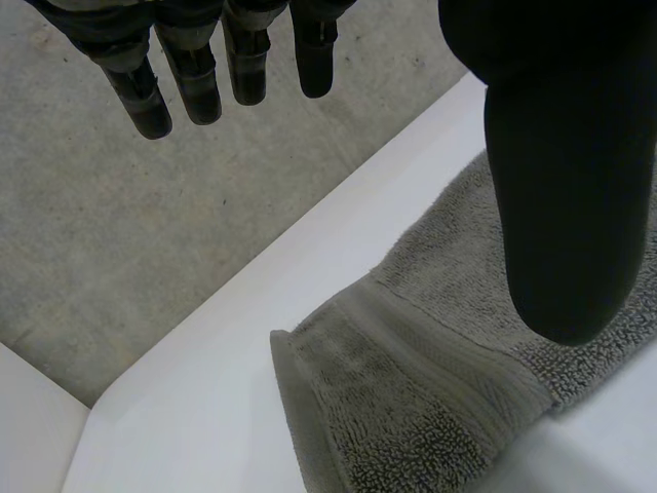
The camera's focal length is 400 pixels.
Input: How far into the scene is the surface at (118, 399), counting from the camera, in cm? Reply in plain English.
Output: In this image, the depth of the surface at (118, 399) is roughly 54.4 centimetres.
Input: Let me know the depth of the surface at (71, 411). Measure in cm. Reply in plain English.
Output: The camera is separated from the surface at (71, 411) by 55.3 centimetres.
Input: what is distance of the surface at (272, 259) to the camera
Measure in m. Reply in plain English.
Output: The surface at (272, 259) has a depth from the camera of 0.601 metres.
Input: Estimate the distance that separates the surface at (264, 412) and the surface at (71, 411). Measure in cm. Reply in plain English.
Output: The straight-line distance between the surface at (264, 412) and the surface at (71, 411) is 40.2 centimetres.
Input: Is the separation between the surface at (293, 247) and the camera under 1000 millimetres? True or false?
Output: true
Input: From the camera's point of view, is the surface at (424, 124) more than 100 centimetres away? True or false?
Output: false
